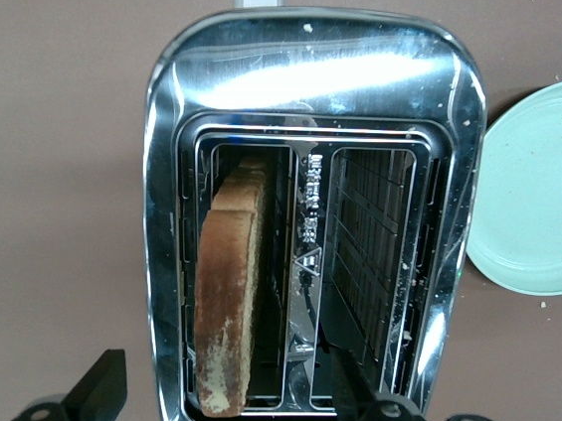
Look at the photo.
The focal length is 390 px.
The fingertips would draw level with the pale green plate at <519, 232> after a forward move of 20.8 centimeters.
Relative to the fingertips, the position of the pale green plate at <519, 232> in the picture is higher.
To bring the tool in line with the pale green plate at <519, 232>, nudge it right.
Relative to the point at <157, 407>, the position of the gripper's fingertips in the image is higher.
